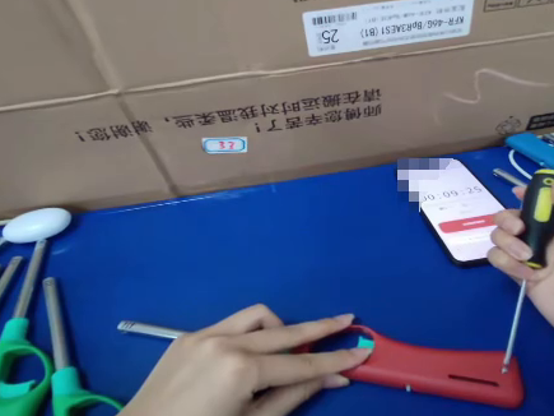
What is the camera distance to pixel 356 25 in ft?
0.978

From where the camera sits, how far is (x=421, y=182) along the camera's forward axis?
0.408 m

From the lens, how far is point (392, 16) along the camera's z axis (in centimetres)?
29.3

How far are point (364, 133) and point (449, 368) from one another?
10.73 inches

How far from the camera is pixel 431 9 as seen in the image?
28.9 cm

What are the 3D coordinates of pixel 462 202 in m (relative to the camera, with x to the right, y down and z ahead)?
(0.179, -0.009, 0.378)

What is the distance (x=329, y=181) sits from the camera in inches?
18.34

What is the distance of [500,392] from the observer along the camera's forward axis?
0.253 metres

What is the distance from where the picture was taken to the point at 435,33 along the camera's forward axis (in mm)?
308

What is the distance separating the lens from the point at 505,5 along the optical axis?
0.950ft

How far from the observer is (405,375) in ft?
0.884

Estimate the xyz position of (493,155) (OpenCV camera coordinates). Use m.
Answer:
(0.253, -0.081, 0.443)

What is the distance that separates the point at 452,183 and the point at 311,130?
0.160 metres

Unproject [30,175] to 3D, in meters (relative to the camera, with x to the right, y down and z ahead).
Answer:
(-0.236, -0.048, 0.422)
